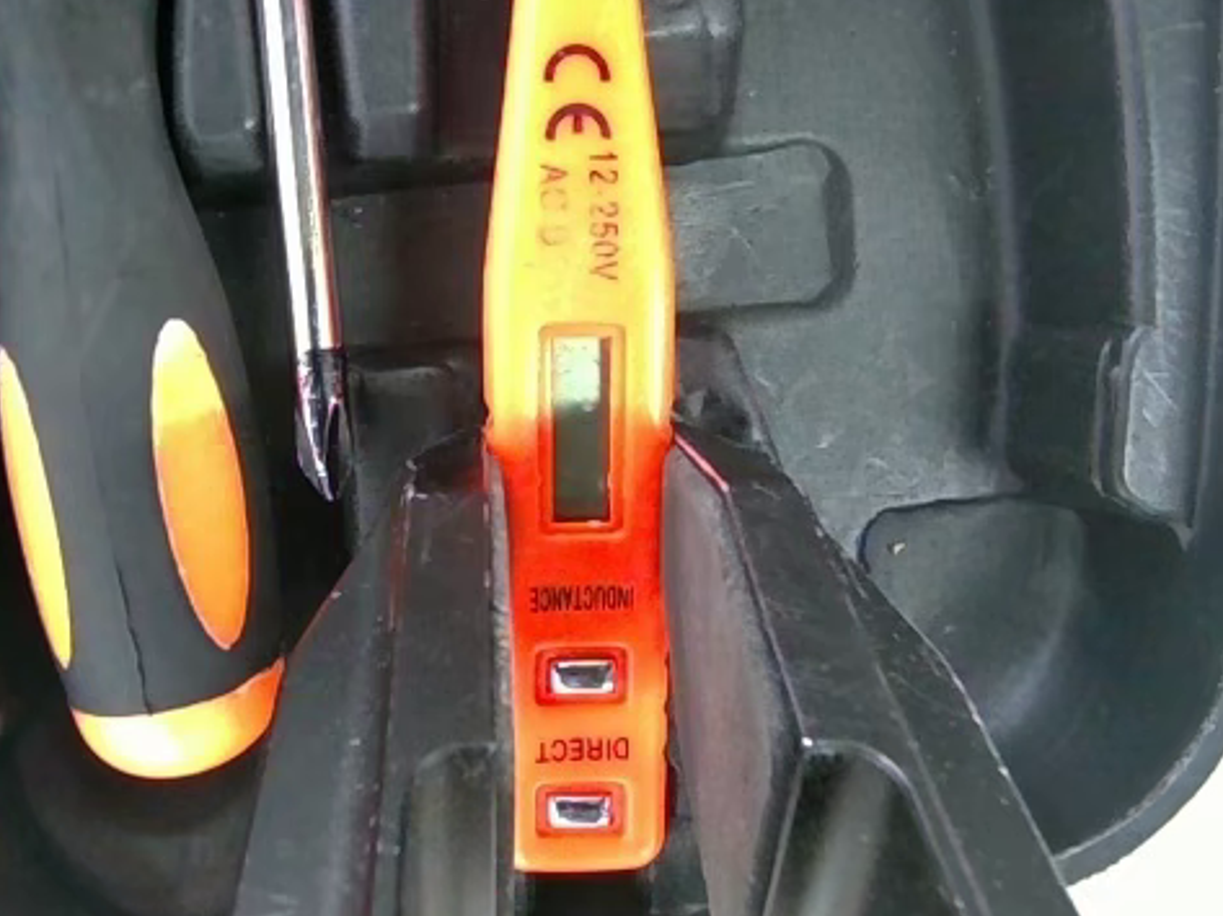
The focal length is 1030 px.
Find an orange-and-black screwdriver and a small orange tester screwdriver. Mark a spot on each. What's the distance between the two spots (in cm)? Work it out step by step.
Orange-and-black screwdriver: at (130, 511), depth ≈ 9.3 cm
Small orange tester screwdriver: at (570, 247), depth ≈ 8.8 cm
Difference in the image plane ≈ 4.6 cm
Depth difference = 9.3 − 8.8 = 0.5 cm
Distance = √(difference in the image plane² + depth difference²) = √(4.6² + 0.5²) = 4.6 cm
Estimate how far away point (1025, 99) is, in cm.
11.3
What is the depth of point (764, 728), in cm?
6.2
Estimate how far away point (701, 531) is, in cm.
8.1
